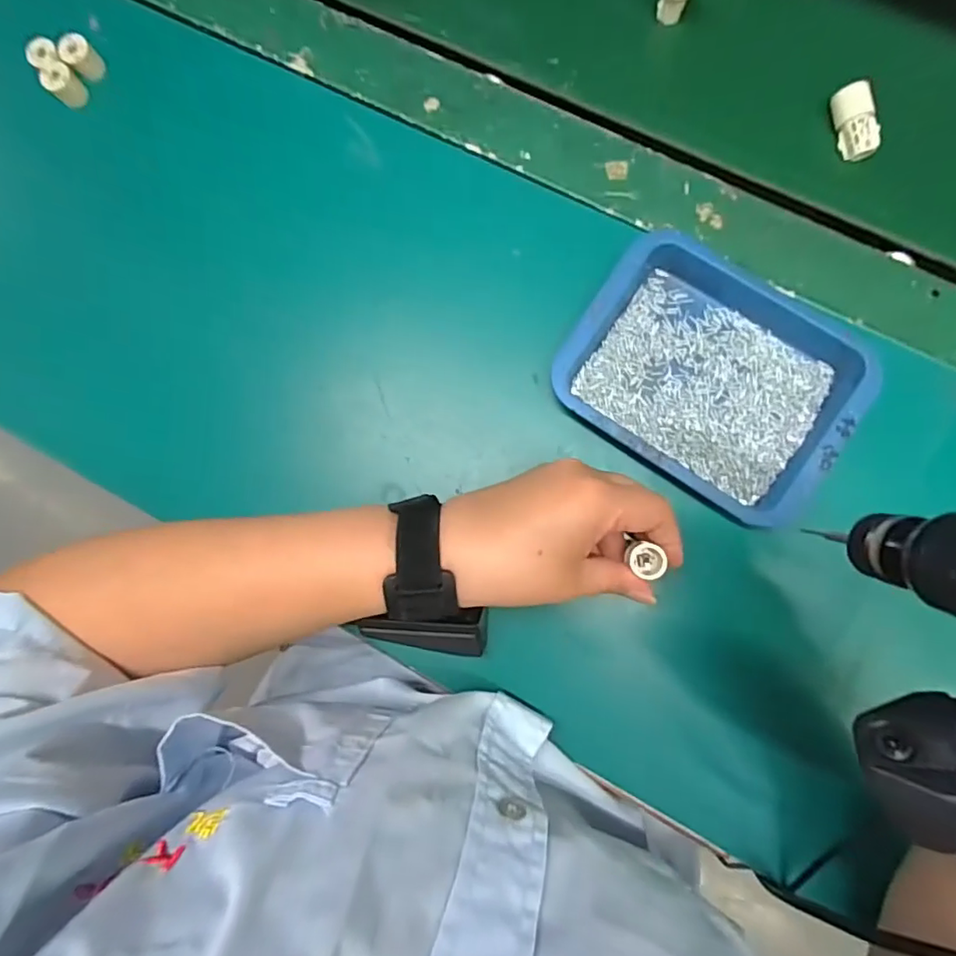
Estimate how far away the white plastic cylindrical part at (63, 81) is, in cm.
36.9
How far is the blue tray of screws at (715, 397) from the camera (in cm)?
31.8
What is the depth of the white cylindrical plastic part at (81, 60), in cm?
36.7
